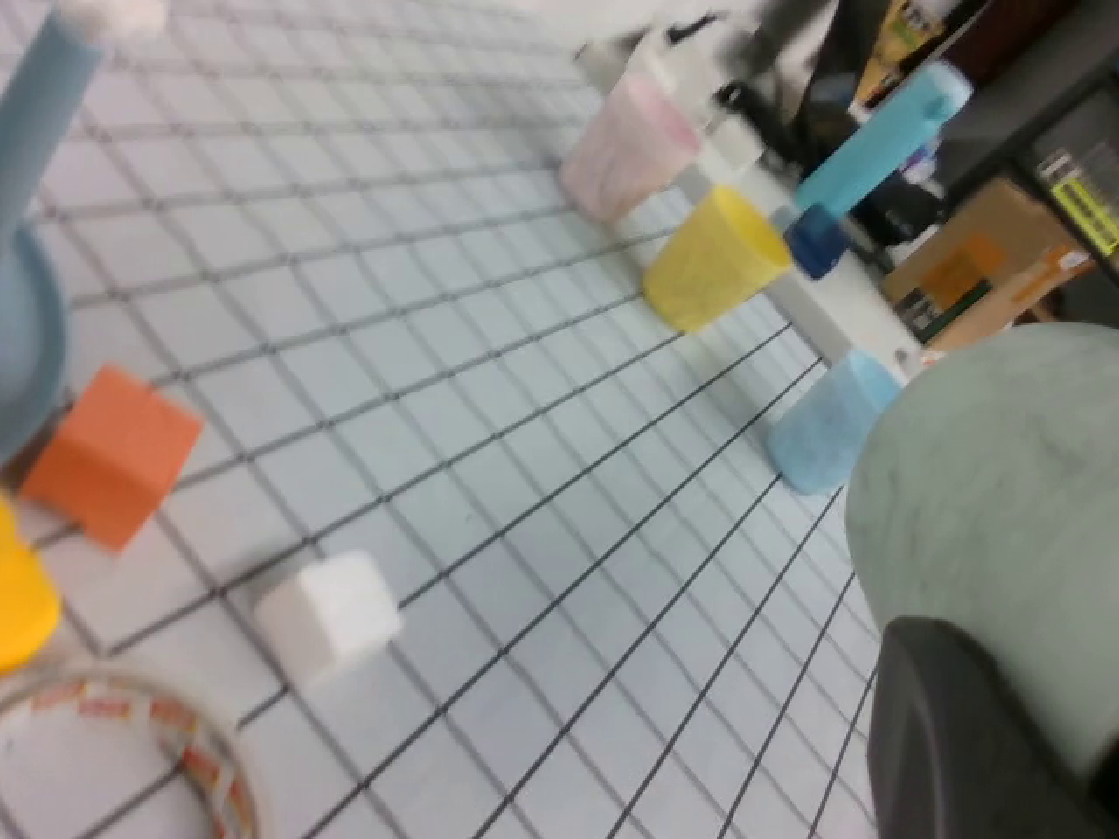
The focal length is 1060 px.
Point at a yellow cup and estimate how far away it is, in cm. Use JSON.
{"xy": [724, 254], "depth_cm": 81.3}
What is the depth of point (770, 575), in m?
0.689
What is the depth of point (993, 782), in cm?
7.8
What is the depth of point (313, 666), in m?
0.387
